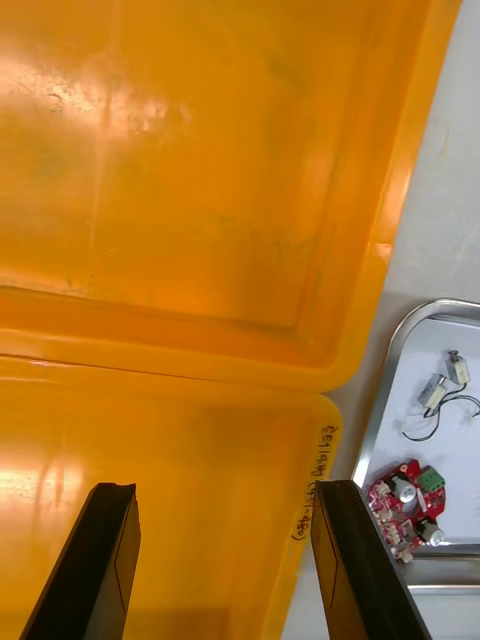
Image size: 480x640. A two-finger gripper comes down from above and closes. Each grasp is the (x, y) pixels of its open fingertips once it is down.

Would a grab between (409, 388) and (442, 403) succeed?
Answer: Yes

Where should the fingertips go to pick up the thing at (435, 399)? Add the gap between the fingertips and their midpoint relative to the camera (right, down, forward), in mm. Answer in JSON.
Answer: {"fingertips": [[424, 368], [435, 413]], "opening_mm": 45, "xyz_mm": [163, 66, 320]}

